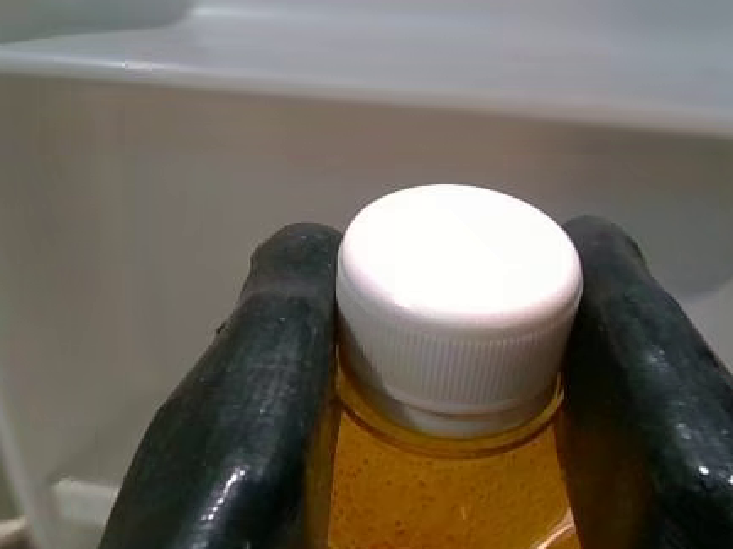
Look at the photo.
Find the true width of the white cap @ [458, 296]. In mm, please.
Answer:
26 millimetres
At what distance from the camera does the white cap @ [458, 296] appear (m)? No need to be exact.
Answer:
0.07 metres
